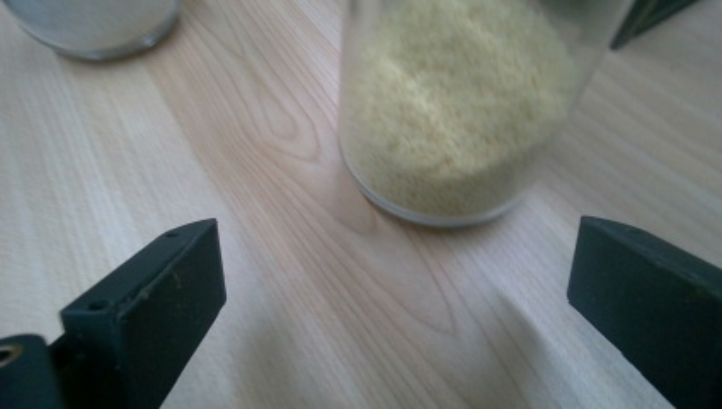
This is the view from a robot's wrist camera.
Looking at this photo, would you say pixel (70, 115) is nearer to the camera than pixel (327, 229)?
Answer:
no
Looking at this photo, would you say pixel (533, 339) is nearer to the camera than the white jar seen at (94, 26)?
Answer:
yes
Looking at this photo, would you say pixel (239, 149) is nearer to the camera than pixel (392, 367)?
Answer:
no
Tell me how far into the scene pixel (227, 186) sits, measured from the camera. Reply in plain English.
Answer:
0.155m.
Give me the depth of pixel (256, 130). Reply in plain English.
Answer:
Close to 0.170m.
